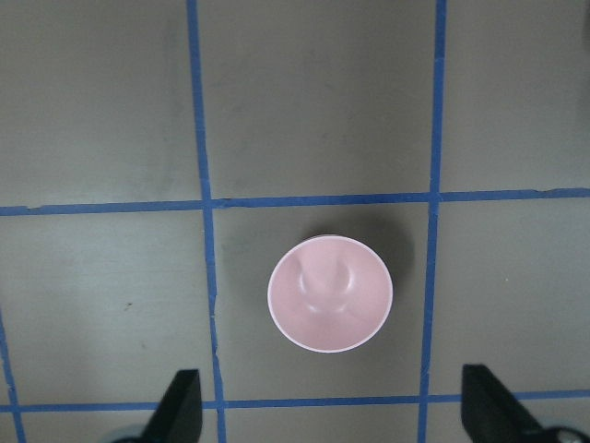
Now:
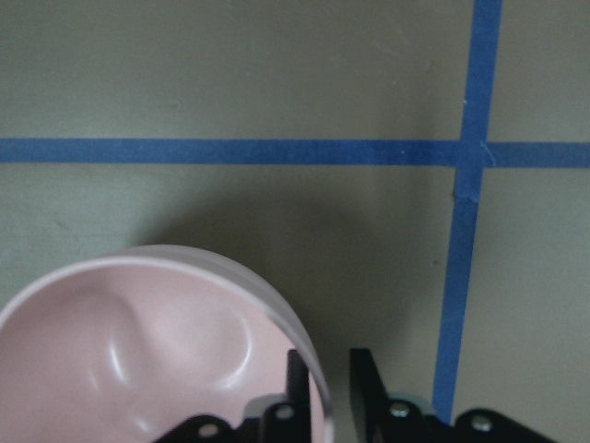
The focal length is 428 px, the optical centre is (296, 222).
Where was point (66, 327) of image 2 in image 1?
[283, 270]
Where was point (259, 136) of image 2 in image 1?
[353, 193]
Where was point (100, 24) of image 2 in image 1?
[294, 155]
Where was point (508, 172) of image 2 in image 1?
[447, 203]
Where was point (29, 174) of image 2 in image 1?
[259, 211]
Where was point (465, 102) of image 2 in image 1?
[429, 178]
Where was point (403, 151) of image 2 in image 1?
[408, 197]
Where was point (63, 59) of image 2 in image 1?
[278, 167]
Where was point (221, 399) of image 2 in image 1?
[336, 303]
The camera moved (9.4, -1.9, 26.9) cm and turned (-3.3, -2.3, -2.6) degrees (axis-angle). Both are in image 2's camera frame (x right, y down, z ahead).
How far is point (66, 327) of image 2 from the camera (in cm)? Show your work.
In image 1: (283, 270)
Lens distortion: small
Without the rotation = (283, 270) rotated by (3.3, 2.3, 2.6) degrees = (299, 245)
Disparity in x = 299 - 66 = 233 px
Pixels from centre = 299 - 296 = 3 px
Depth = (focal length * move right - pixels from centre * move ahead) / disparity = (428 * 9.4 - 3 * 26.9) / 233 = (4023.2 - 80.7) / 233 = 3942.5 / 233 = 16.9 cm
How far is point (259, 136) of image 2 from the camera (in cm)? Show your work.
In image 1: (353, 193)
Lens distortion: small
Without the rotation = (353, 193) rotated by (3.3, 2.3, 2.6) degrees = (373, 171)
Disparity in x = 373 - 259 = 114 px
Pixels from centre = 373 - 296 = 77 px
Depth = (focal length * move right - pixels from centre * move ahead) / disparity = (428 * 9.4 - 77 * 26.9) / 114 = (4023.2 - 2071.3) / 114 = 1951.9 / 114 = 17.1 cm
